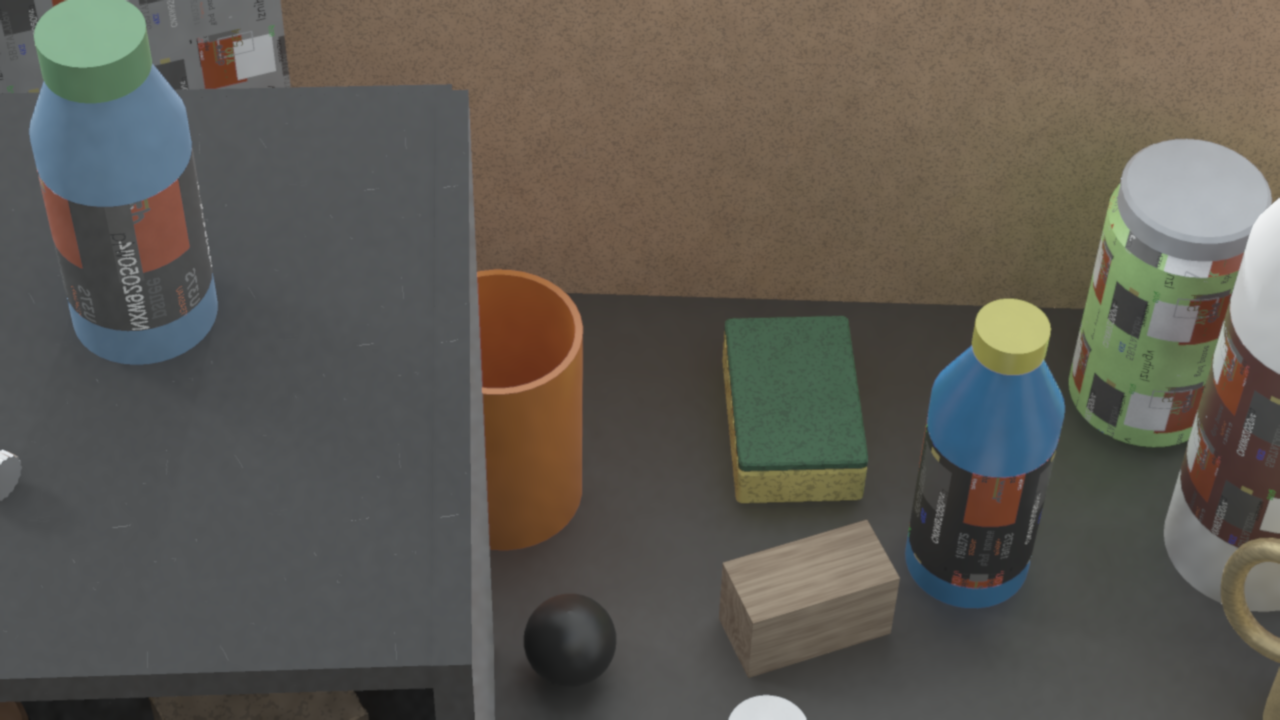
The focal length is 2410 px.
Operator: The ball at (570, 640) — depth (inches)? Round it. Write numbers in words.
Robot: Forty inches
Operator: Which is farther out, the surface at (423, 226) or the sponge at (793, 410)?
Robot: The sponge at (793, 410)
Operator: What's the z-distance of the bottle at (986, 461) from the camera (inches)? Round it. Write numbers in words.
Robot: Thirty-nine inches
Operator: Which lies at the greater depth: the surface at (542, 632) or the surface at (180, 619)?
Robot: The surface at (542, 632)
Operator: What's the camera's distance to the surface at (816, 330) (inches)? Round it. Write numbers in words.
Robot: Forty-five inches
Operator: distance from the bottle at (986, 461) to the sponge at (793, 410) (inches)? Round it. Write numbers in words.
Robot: Five inches
